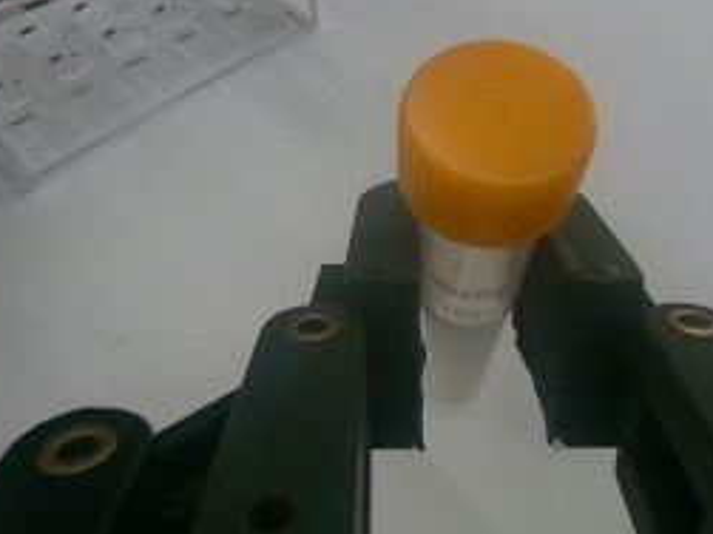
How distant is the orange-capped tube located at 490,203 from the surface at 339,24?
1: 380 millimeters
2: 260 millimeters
2
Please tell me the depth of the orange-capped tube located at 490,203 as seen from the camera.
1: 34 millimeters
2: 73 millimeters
2
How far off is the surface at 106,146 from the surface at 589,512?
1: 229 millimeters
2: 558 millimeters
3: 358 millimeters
1
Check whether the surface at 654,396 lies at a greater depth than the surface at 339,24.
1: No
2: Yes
1
